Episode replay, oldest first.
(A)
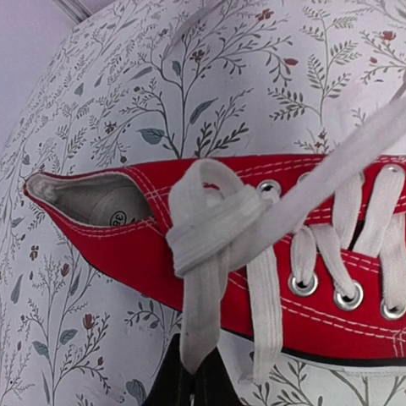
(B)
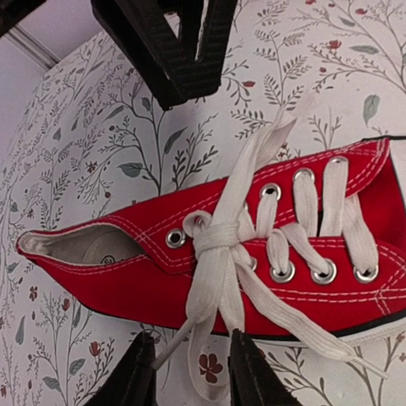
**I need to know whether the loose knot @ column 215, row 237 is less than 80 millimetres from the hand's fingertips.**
yes

